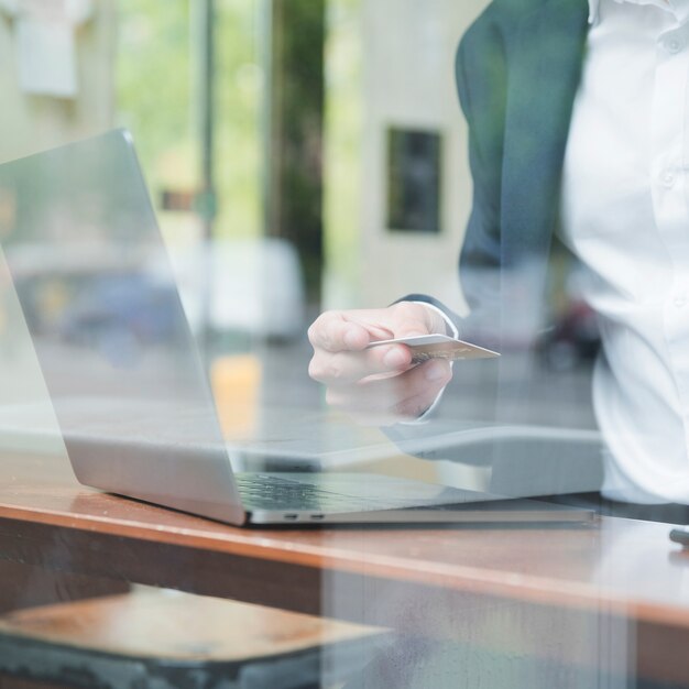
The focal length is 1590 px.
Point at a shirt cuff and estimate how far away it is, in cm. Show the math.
Location: (441, 392)
Edges: (423, 423), (444, 312)
Size in pixels = √((444 - 423)² + (423 - 312)²) = 113 px
Actual size ≈ 8.1 cm
Distance = focal length · actual size / size in pixels = 1590 · 8.1 / 113 = 114.0 cm
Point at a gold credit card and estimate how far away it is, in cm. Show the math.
Location: (438, 348)
Edges: (371, 342), (499, 354)
Size in pixels = √((499 - 371)² + (354 - 342)²) = 129 px
Actual size ≈ 7.8 cm
Distance = focal length · actual size / size in pixels = 1590 · 7.8 / 129 = 96.1 cm
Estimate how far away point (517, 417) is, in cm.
134.0
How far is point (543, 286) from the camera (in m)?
1.348
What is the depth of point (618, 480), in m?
1.240
